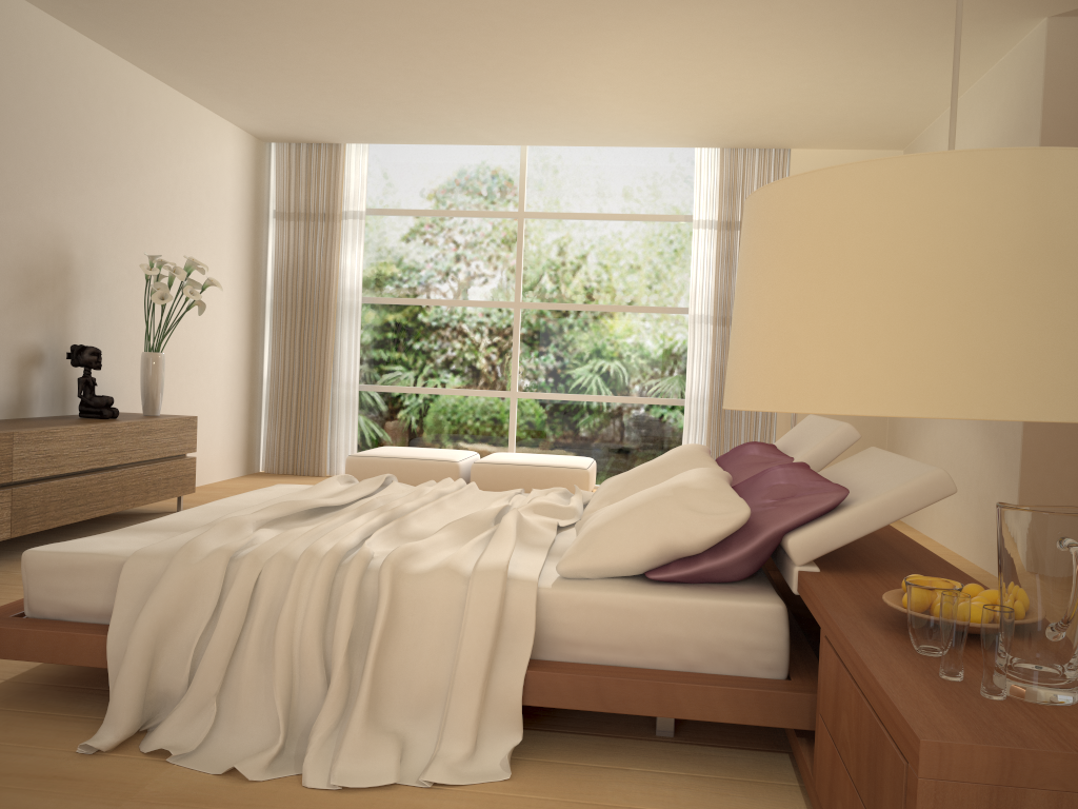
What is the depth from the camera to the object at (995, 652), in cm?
160.4
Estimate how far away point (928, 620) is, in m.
1.797
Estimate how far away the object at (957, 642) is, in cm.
169.8
